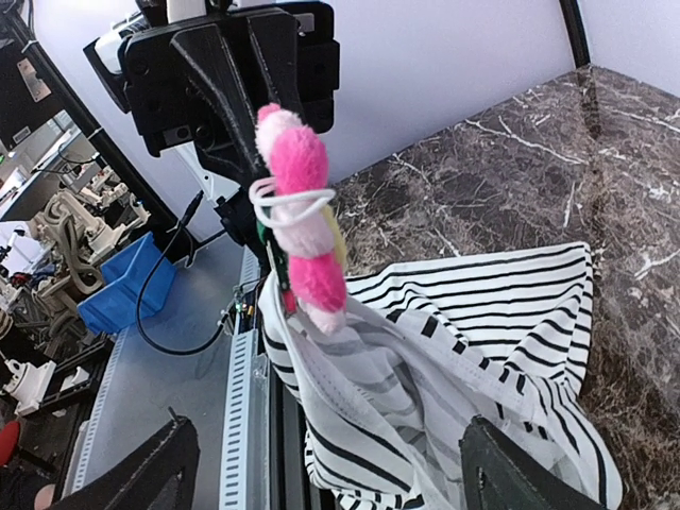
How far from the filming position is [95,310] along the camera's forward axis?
2.252 ft

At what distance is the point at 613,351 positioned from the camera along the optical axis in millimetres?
247

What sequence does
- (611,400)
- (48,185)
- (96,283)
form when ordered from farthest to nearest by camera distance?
1. (96,283)
2. (48,185)
3. (611,400)

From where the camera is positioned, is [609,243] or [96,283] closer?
[609,243]

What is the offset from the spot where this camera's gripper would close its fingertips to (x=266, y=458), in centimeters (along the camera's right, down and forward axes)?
(-6.9, 16.6, 25.3)

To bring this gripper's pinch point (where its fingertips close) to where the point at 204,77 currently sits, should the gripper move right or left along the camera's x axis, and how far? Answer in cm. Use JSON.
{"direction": "left", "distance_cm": 4.4}

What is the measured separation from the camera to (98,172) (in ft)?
2.53

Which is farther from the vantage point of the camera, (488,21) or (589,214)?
(488,21)

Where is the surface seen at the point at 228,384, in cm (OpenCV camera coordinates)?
(-13.6, 17.2, 45.6)

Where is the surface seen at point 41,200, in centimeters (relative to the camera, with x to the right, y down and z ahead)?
(-81.1, -15.6, 79.4)

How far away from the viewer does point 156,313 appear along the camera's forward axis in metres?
0.70

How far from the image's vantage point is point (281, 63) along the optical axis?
115 mm

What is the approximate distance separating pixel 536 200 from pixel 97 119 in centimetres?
80.1

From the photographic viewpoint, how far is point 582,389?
9.56 inches

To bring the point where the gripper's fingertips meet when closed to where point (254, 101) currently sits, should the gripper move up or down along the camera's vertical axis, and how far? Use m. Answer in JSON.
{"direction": "up", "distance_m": 0.105}

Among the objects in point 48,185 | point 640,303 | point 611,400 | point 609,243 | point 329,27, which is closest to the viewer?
point 329,27

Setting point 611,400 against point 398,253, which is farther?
point 398,253

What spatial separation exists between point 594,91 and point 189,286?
0.89 m

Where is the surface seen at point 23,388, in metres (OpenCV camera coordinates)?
(-0.777, 0.336, 0.652)

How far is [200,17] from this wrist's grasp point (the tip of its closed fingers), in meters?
0.17

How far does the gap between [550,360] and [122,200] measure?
1281 millimetres

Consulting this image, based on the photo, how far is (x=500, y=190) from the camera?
46.2 centimetres

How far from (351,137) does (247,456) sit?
0.58 metres

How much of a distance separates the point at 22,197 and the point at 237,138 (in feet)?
3.22

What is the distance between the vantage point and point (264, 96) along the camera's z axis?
114 millimetres

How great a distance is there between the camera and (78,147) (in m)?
0.73

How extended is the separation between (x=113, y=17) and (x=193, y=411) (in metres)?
0.70
